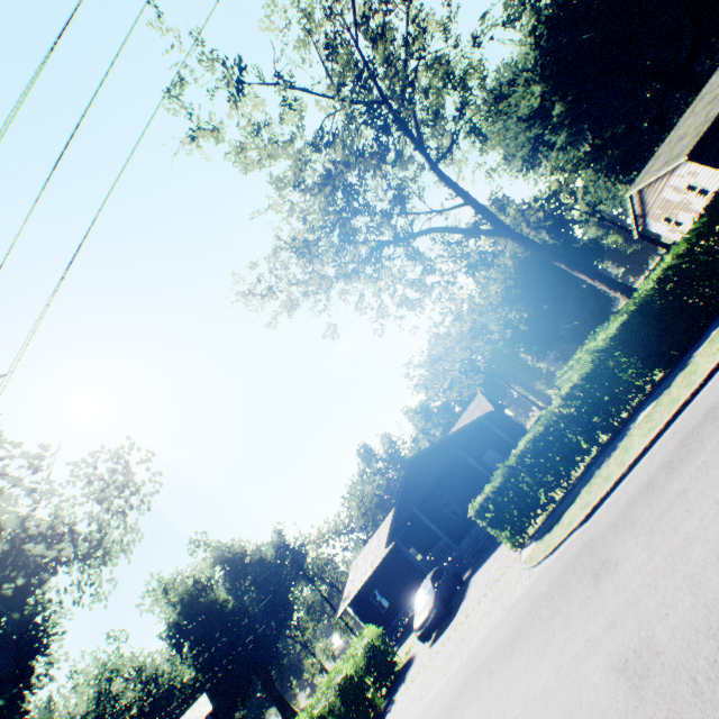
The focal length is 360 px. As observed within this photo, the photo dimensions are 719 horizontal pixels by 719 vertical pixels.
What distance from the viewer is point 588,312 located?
4922 centimetres

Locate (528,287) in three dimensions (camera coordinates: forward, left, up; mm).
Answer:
(48969, -23031, 9870)

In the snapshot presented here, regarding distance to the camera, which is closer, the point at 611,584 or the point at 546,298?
the point at 611,584

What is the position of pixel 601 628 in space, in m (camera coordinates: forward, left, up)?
(5.70, -3.84, -4.27)

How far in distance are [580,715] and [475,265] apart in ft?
60.6

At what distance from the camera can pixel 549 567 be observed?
951 centimetres

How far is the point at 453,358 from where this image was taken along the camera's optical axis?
221 ft

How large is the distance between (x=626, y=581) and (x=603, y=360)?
8.95 meters

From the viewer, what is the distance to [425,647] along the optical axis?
1684 cm

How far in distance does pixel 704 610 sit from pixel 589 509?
19.5 feet

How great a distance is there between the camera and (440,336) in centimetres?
6800

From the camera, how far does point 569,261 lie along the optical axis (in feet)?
54.0

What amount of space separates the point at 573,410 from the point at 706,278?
6081mm

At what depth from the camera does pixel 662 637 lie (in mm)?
4480

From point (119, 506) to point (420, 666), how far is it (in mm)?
14281

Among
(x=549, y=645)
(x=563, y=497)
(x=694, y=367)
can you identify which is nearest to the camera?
(x=549, y=645)

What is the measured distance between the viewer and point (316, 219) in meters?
18.0

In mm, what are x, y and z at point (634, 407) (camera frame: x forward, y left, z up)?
(13031, -9957, -1731)

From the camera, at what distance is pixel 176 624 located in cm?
6384

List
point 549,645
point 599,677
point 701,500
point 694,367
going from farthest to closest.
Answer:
1. point 694,367
2. point 549,645
3. point 701,500
4. point 599,677

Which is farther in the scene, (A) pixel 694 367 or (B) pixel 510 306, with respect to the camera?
(B) pixel 510 306

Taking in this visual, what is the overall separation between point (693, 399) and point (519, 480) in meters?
6.31

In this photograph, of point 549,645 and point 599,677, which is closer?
point 599,677
